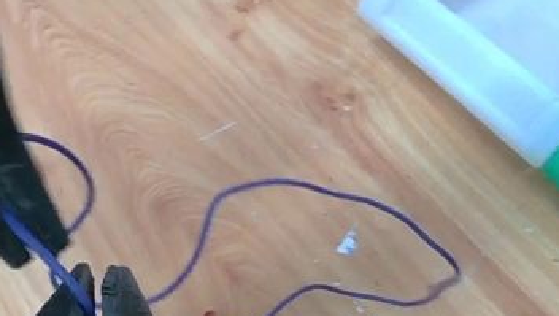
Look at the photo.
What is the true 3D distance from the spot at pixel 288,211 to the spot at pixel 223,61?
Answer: 10.3cm
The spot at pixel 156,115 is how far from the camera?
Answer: 38.6cm
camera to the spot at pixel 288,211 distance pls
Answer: 35.4cm
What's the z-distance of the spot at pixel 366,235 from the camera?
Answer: 34.6cm
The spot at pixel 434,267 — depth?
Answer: 33.7cm
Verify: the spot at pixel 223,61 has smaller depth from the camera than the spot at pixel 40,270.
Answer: no
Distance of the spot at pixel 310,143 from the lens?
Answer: 37.3cm
